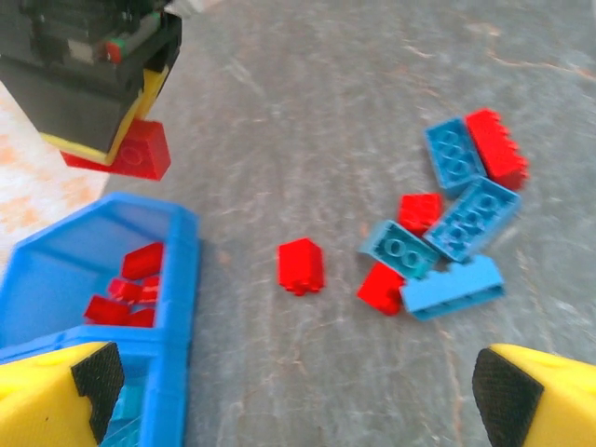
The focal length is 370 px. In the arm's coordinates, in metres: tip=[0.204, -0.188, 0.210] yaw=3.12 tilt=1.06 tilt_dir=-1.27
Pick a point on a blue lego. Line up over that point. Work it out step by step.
Blue lego: pixel (485, 209)
Going straight down, the gripper lands at: (450, 406)
Error right in the image: about 0.055 m
Error up in the image: about 0.131 m
Image right, in the arm's axes = (cos(yaw), sin(yaw)) = (cos(3.12), sin(3.12)) = (-1.000, 0.022)
Image up, in the arm's axes = (-sin(yaw), cos(yaw)) = (-0.022, -1.000)
Move = error right * image right + error up * image up = 0.055 * (-1.000, 0.022) + 0.131 * (-0.022, -1.000) = (-0.058, -0.130) m
Target = tip + move = (0.204, -0.188) + (-0.058, -0.130) = (0.146, -0.318) m
Distance to move = sqrt((-0.058)^2 + (-0.130)^2) = 0.142 m
Lined up before the move (within 0.02 m)? 0.142 >= 0.02, so no
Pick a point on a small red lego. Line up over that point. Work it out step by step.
Small red lego: pixel (419, 211)
Going straight down, the gripper lands at: (450, 406)
Error right in the image: about 0.009 m, after correcting for the viewing angle (in raw pixels, the point is left of the landing spot)
Error up in the image: about 0.140 m
Image right, in the arm's axes = (cos(yaw), sin(yaw)) = (cos(3.12), sin(3.12)) = (-1.000, 0.022)
Image up, in the arm's axes = (-sin(yaw), cos(yaw)) = (-0.022, -1.000)
Move = error right * image right + error up * image up = 0.009 * (-1.000, 0.022) + 0.140 * (-0.022, -1.000) = (-0.012, -0.140) m
Target = tip + move = (0.204, -0.188) + (-0.012, -0.140) = (0.192, -0.328) m
Distance to move = sqrt((-0.012)^2 + (-0.140)^2) = 0.141 m
Lined up before the move (within 0.02 m)? 0.141 >= 0.02, so no
